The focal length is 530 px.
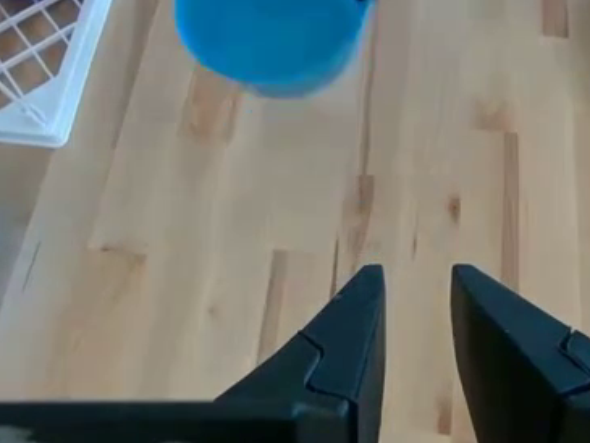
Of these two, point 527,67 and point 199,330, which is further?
point 527,67

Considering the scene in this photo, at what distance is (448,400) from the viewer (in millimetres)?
336

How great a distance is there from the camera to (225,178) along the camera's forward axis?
15.84 inches

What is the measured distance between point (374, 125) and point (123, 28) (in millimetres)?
224

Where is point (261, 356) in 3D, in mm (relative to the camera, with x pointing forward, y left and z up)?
(360, 21, -89)

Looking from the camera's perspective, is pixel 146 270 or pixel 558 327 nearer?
pixel 558 327

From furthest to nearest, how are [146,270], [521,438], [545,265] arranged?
[146,270], [545,265], [521,438]

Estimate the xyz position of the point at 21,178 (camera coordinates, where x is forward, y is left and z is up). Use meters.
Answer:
(0.420, 0.197, 0.032)

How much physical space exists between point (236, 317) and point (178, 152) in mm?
134

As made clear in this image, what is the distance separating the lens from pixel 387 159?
0.393m

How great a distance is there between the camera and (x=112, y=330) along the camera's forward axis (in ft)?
1.235

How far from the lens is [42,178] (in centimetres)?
41.8

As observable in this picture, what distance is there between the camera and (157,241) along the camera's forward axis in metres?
0.393

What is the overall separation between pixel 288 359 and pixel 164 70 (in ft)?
1.336

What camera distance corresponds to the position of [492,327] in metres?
0.077

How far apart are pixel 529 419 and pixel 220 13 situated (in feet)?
1.005

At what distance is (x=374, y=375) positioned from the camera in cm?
8.1

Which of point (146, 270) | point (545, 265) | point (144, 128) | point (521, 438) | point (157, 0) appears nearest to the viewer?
point (521, 438)

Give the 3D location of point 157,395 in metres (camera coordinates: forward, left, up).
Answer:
(0.360, 0.086, -0.112)

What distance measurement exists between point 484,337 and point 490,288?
1.1 centimetres

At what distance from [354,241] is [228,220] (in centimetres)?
9.2

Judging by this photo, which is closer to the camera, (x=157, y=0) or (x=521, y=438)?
(x=521, y=438)

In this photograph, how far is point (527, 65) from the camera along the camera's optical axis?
40.6 centimetres
